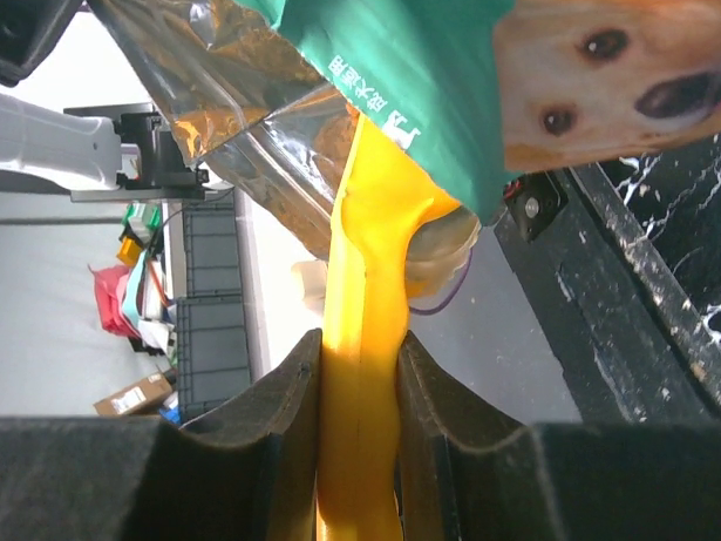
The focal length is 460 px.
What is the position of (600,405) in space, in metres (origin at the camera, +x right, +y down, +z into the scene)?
(0.218, 0.122, 0.409)

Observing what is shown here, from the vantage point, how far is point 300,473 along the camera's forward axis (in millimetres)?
84

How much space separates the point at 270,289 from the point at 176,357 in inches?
24.11

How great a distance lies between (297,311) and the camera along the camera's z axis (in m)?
2.57

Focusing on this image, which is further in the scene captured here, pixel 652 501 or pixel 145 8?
pixel 145 8

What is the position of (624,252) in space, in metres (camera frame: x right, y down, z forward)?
(0.224, -0.015, 0.385)

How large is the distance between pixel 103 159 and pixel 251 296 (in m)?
2.19

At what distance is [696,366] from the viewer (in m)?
0.33

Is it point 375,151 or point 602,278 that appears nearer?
point 375,151

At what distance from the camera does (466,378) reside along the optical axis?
0.64 metres

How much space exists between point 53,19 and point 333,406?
14.6 cm

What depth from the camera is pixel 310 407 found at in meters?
0.10

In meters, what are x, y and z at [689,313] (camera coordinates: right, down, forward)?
(0.242, 0.032, 0.331)

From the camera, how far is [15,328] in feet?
8.23

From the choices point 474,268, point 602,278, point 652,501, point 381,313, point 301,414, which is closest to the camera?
point 652,501

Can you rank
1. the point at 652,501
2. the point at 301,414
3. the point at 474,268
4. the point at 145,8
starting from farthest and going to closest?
1. the point at 474,268
2. the point at 145,8
3. the point at 301,414
4. the point at 652,501

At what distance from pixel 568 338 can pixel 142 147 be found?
1.475 feet

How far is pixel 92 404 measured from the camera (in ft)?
7.84

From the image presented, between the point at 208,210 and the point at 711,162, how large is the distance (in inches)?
108.68

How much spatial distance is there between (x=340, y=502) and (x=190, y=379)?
2.31 meters

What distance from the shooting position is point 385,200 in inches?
5.07

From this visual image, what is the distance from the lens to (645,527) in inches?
1.14
